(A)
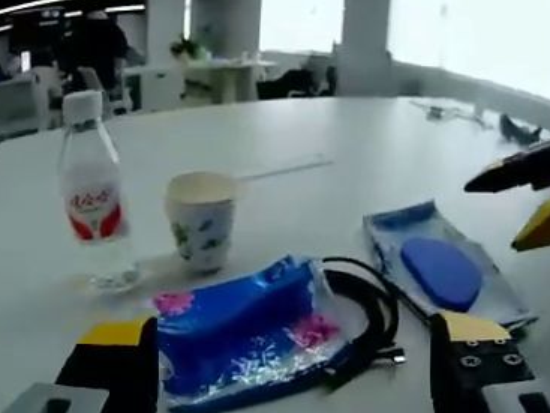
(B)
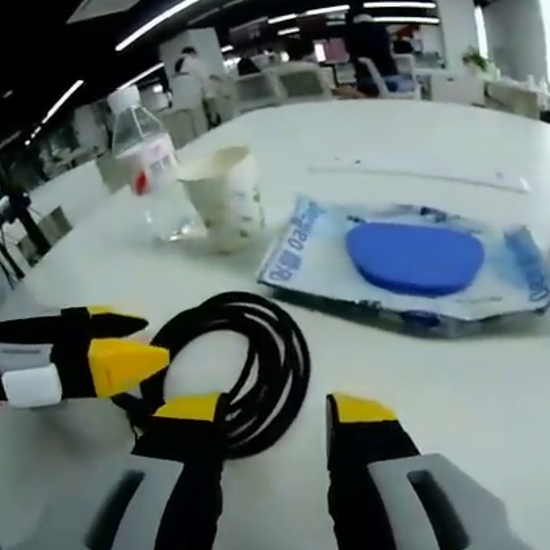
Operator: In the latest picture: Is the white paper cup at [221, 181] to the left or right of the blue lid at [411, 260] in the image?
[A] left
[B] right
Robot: [A] left
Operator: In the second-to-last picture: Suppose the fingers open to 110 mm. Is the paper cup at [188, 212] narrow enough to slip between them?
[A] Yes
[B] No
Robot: [A] Yes
